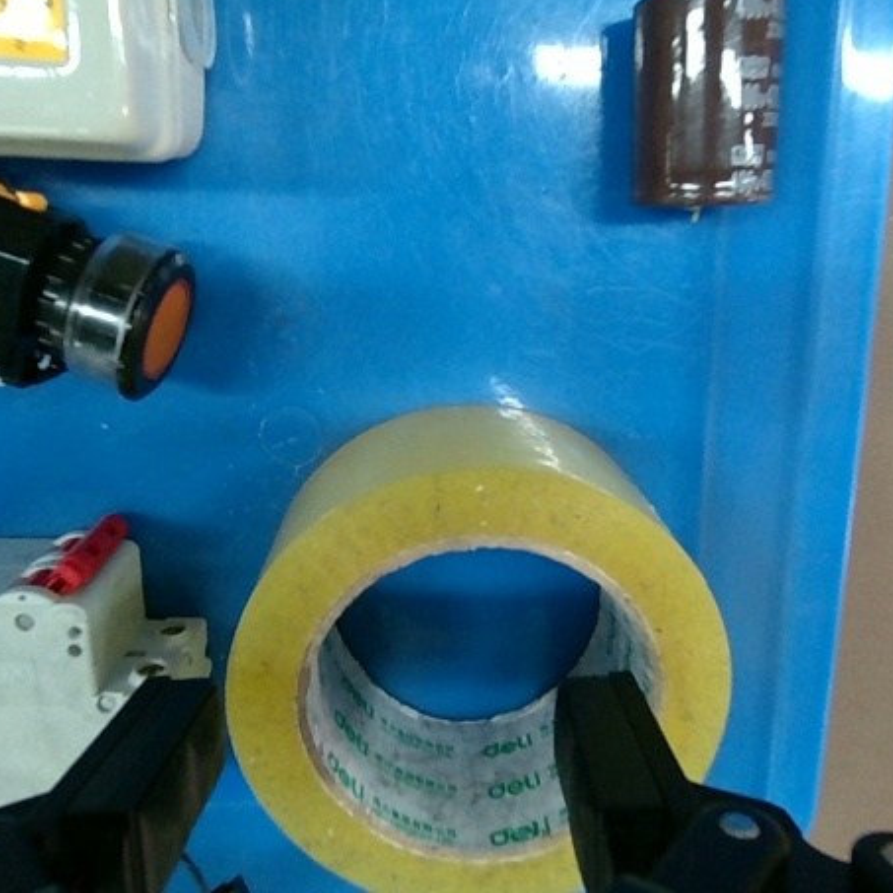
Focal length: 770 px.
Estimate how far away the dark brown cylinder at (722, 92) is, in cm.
15.2
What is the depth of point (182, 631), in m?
0.20
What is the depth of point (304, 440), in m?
0.19
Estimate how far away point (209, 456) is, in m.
0.20
